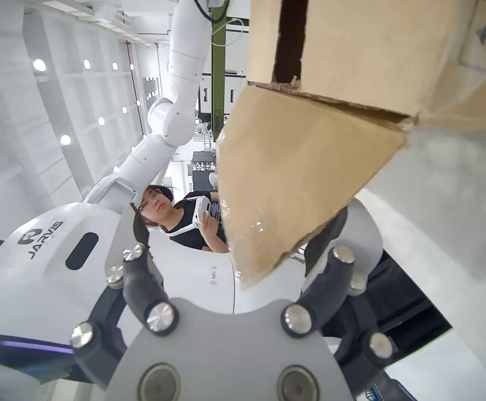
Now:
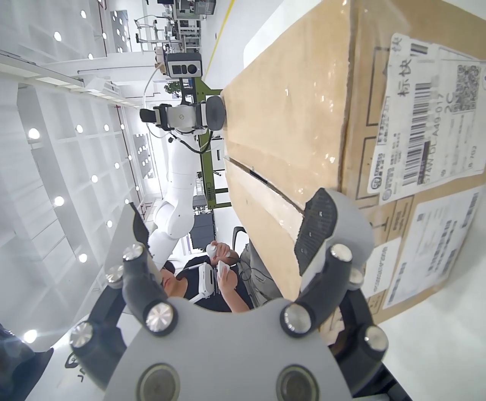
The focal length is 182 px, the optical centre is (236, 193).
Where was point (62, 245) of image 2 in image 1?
[69, 183]
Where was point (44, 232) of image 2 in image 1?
[51, 169]
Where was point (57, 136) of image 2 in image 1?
[64, 70]
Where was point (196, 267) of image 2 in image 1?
[194, 199]
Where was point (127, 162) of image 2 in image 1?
[134, 107]
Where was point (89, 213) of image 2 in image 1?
[95, 155]
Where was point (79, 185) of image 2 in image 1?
[86, 125]
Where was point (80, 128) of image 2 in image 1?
[87, 63]
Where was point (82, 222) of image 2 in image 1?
[88, 163]
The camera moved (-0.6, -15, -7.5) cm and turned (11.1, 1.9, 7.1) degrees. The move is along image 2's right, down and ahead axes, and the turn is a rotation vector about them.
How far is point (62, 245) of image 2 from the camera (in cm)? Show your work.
In image 1: (69, 183)
Lens distortion: too large to triangulate
Estimated depth ≈ 388.5 cm
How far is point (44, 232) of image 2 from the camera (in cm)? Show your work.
In image 1: (51, 169)
Lens distortion: too large to triangulate
Estimated depth ≈ 352.4 cm
